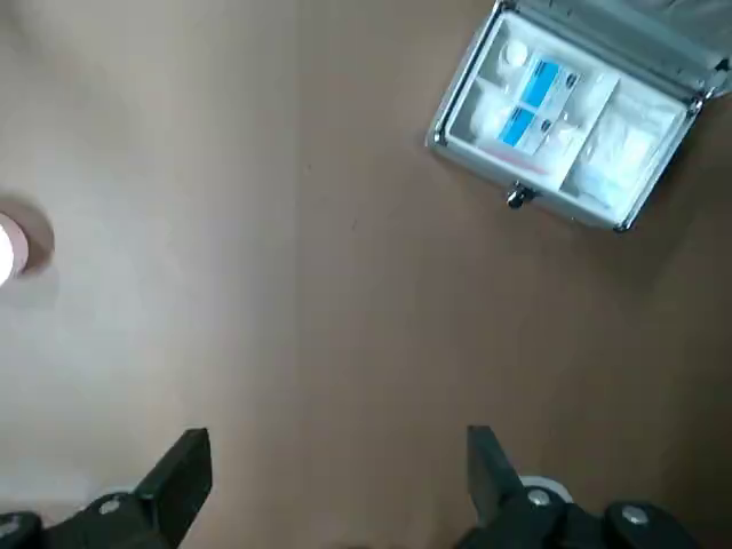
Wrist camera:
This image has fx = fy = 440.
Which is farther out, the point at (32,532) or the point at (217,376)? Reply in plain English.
Of the point at (32,532) and the point at (217,376), the one sitting further away is the point at (217,376).
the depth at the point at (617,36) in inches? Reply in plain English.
Along the camera's viewing axis, the point at (617,36) is 18.4 inches out.
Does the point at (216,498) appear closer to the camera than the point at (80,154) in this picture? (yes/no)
no
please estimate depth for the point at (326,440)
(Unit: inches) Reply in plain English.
The point at (326,440) lies at roughly 27.4 inches from the camera.
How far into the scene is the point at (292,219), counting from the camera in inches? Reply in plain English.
The point at (292,219) is at a depth of 24.5 inches.
